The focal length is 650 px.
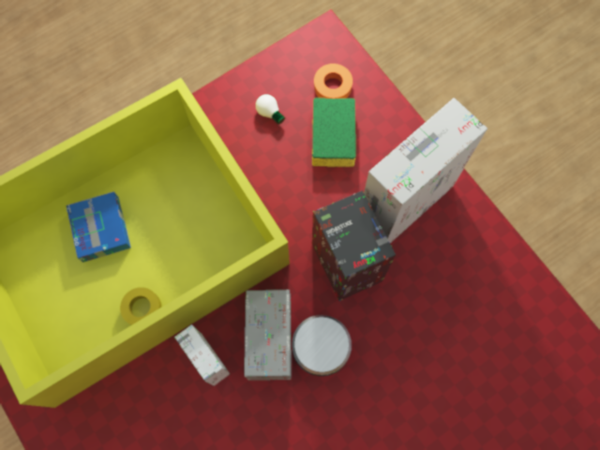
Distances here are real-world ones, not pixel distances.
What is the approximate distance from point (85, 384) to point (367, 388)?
0.405 metres

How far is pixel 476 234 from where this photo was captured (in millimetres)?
1016

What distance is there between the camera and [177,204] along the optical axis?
103.2 centimetres

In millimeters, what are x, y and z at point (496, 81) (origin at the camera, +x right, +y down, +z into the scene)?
(569, -417, 1891)

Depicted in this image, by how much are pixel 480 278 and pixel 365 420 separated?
0.904 ft

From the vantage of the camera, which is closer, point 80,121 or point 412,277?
point 412,277

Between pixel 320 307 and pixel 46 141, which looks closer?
pixel 320 307

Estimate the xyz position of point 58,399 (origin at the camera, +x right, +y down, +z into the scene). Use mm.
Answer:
(-339, 246, 917)

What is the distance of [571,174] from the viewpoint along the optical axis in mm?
1800

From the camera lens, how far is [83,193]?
1.039 meters

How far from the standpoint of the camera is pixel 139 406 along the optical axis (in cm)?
94.2

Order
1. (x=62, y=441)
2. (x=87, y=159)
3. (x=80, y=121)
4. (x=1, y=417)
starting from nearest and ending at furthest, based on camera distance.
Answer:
(x=62, y=441), (x=87, y=159), (x=1, y=417), (x=80, y=121)

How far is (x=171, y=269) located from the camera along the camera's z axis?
1000 mm

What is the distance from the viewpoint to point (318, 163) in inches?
41.00

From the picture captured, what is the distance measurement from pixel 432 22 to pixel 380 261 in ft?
4.338

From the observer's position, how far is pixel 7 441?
1.599m

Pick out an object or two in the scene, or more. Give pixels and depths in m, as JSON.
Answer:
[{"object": "can", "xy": [322, 345], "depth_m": 0.931}, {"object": "box", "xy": [351, 245], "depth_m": 0.849}]

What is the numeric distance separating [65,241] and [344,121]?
0.476 metres
